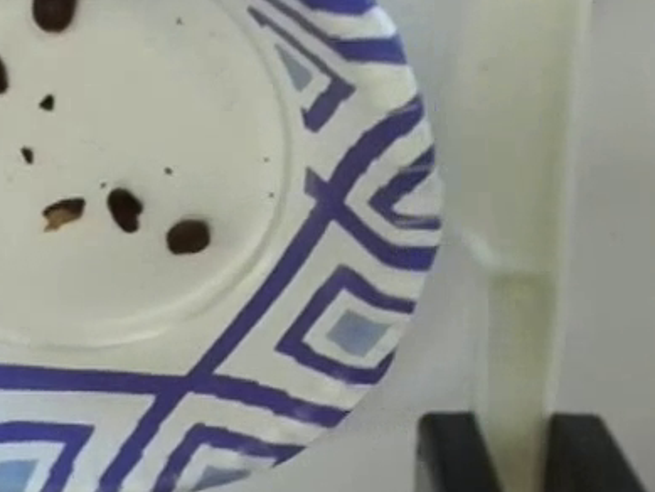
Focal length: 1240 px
far object the spot at <73, 472> vs the spot at <536, 393>: the spot at <73, 472>
camera-to-spot at <135, 216> distance: 281 mm
direct distance the spot at <303, 287>–the spot at <536, 393>: 117 mm
dist the spot at <73, 472> to the spot at <598, 128>: 144 mm
distance camera to the spot at <645, 80>: 285 mm
camera depth of the spot at <303, 287>: 281 mm
